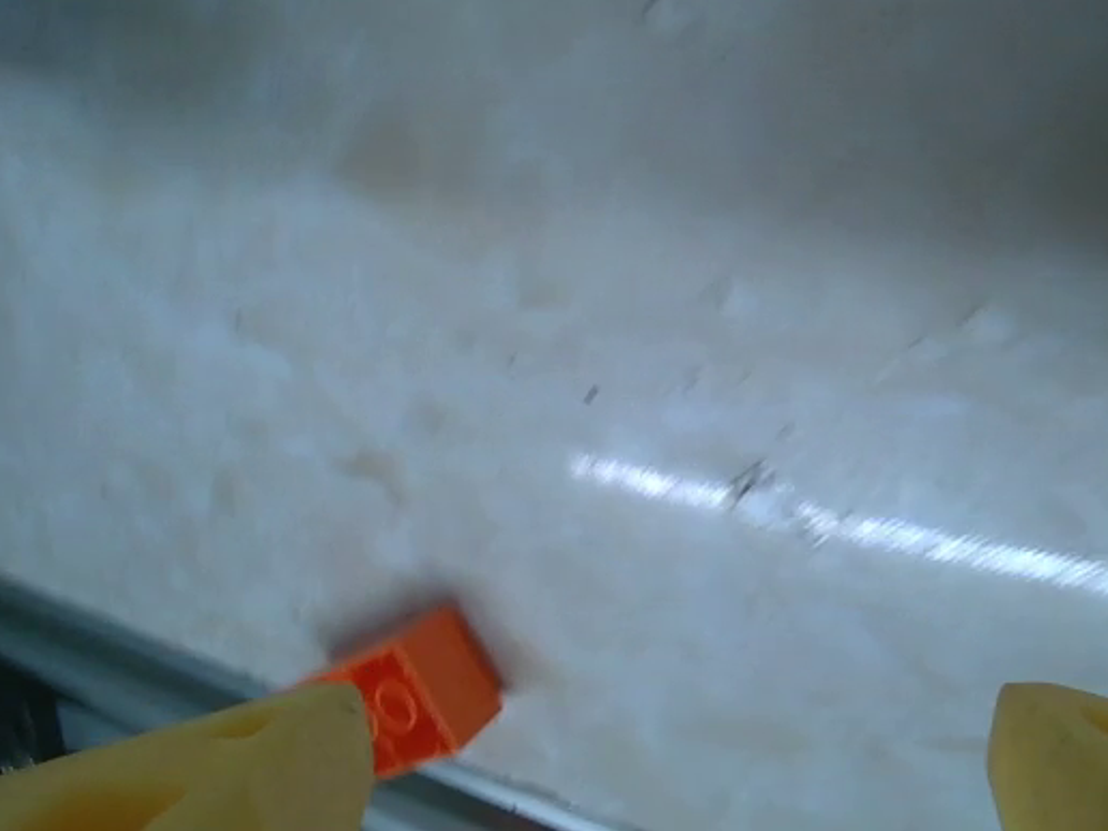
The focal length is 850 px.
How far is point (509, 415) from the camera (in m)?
0.20
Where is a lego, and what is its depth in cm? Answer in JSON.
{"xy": [417, 688], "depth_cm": 21.0}
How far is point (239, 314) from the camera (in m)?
0.23
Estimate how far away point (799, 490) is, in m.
0.17
